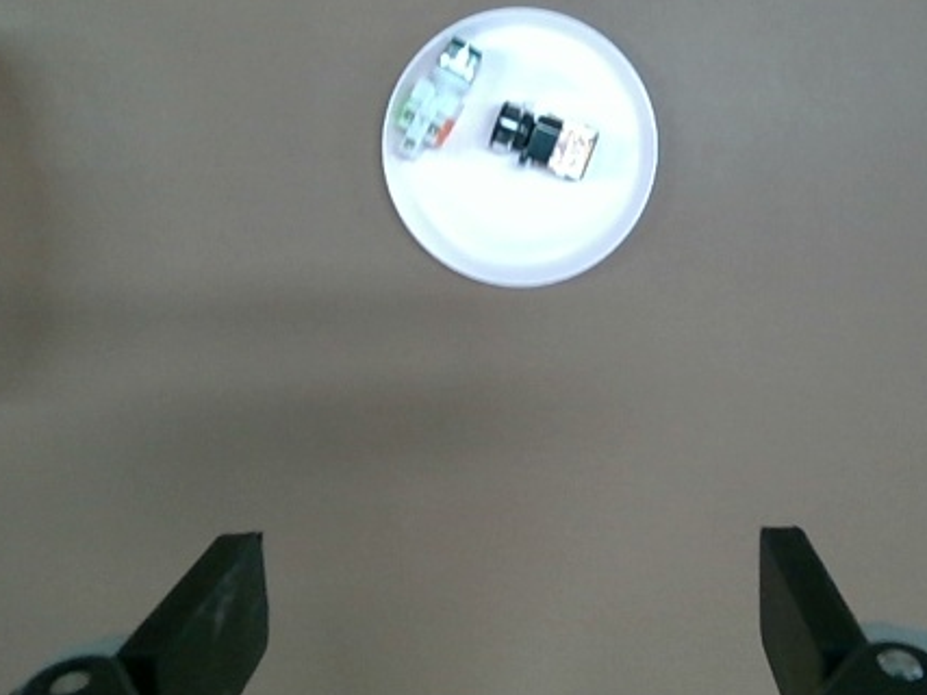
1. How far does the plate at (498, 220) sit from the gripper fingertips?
16.8 in
